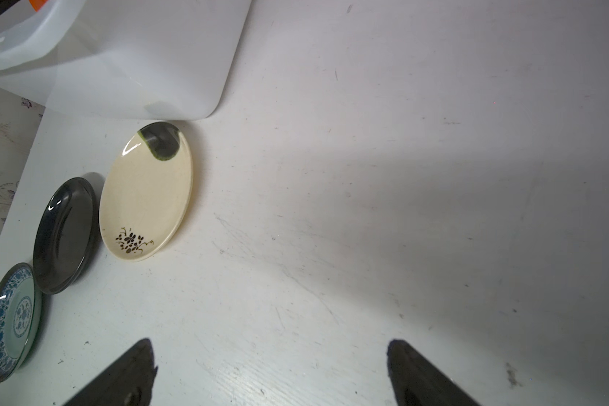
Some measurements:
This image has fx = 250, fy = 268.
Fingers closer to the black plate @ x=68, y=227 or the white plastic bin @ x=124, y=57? the white plastic bin
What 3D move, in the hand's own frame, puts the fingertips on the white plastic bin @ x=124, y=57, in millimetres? left 104 mm, up 102 mm, forward 149 mm
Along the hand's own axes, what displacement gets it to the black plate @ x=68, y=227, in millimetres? left 287 mm, down 90 mm, forward 249 mm
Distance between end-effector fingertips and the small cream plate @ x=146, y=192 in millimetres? 257 mm
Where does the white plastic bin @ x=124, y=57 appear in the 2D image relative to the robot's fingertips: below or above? above
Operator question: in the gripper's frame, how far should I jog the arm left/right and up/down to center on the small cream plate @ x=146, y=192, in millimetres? left 144 mm, down 24 mm
